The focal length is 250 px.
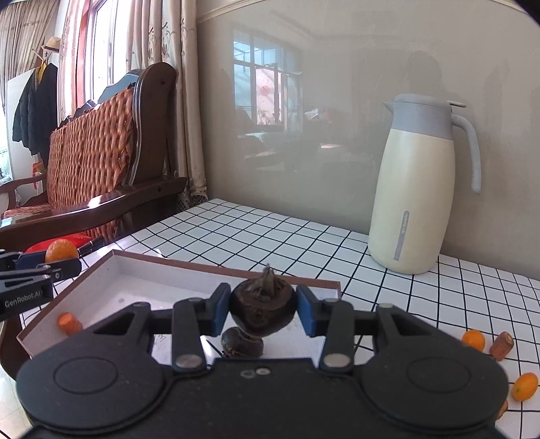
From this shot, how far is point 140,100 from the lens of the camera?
532mm

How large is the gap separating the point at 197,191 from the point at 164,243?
293 mm

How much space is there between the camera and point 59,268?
16.5cm

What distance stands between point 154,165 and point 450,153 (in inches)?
26.32

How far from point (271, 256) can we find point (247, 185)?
288mm

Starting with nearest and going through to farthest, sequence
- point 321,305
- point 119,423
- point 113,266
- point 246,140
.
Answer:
point 119,423
point 321,305
point 113,266
point 246,140

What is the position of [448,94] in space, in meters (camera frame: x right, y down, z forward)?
(0.333, -0.244, 0.314)

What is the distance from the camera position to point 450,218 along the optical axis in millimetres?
389

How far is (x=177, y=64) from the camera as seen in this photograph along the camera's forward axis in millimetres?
571

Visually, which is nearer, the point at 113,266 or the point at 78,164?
the point at 113,266

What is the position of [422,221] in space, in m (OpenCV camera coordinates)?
(0.228, -0.012, 0.311)

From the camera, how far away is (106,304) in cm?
29.2

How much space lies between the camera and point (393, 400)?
39 mm

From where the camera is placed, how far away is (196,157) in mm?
679

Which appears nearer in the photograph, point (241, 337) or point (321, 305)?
point (321, 305)

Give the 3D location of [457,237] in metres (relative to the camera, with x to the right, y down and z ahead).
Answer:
(0.383, 0.014, 0.389)

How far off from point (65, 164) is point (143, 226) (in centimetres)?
89.4

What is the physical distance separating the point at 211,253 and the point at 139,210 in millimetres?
293

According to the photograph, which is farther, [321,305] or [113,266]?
[113,266]

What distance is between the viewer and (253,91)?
545mm

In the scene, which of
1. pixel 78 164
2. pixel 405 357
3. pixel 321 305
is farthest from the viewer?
pixel 78 164

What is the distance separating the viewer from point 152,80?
1.757 feet

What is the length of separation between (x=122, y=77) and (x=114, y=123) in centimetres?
22.1
